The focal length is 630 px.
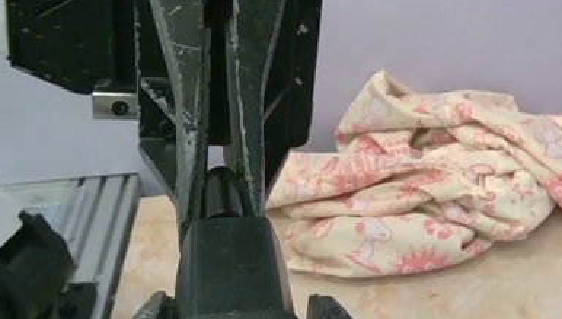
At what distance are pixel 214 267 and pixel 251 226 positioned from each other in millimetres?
15

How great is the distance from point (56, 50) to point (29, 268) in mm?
237

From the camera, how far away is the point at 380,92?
0.73 metres

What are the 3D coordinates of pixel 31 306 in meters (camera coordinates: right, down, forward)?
(-0.198, 0.116, 0.485)

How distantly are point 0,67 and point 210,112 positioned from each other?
0.66 metres

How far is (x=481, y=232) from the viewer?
62.0cm

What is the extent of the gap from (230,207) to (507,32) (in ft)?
2.21

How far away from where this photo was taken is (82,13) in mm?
294

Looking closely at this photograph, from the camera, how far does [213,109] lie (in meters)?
0.17

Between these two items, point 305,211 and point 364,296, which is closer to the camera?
point 364,296

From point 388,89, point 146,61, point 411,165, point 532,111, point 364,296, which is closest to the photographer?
point 146,61

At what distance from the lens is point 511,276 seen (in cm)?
61.0

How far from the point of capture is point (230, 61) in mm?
172

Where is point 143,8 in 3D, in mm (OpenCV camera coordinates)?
(-43, -47, 200)

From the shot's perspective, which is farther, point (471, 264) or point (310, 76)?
point (471, 264)

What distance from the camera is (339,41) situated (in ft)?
2.44

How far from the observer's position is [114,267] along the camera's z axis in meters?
0.67

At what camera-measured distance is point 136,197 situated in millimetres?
797

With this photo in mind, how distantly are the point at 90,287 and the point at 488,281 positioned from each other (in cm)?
39.7

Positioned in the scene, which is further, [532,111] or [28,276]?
[532,111]

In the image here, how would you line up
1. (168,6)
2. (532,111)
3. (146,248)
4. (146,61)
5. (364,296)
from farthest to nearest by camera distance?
(532,111) > (146,248) > (364,296) > (146,61) > (168,6)

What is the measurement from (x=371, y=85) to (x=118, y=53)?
0.55m

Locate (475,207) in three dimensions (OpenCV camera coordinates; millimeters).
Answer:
(190, 48, 618)
